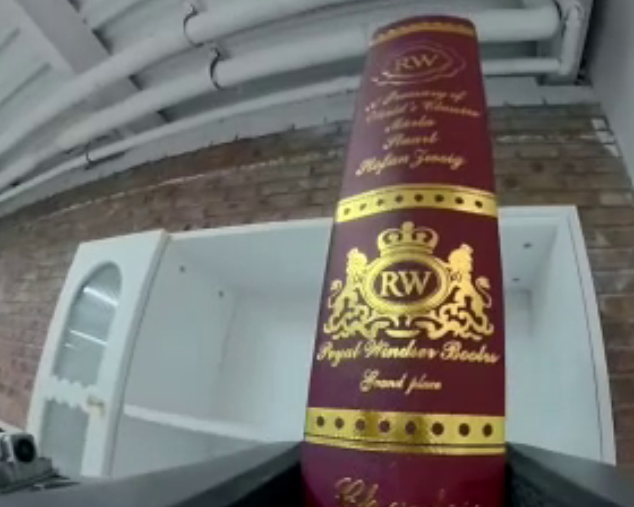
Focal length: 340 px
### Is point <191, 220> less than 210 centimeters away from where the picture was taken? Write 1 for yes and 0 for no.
1

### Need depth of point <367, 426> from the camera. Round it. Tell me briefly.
About 7 centimeters.

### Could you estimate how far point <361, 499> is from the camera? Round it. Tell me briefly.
Somewhere near 7 centimeters.

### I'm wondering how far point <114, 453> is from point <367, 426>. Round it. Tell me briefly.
Around 62 centimeters, point to point.

